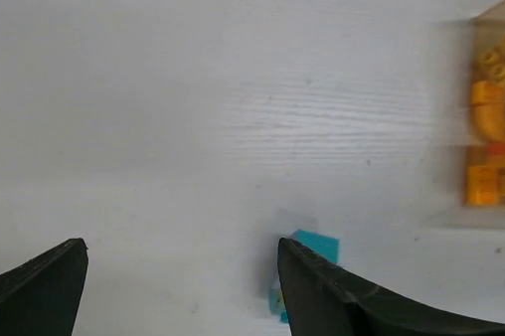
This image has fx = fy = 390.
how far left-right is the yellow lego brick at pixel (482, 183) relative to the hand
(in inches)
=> 9.0 in to the right
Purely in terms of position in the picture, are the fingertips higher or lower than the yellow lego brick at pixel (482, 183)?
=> lower
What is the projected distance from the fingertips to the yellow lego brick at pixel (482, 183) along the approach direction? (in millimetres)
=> approximately 118 mm
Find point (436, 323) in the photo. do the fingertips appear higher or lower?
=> higher
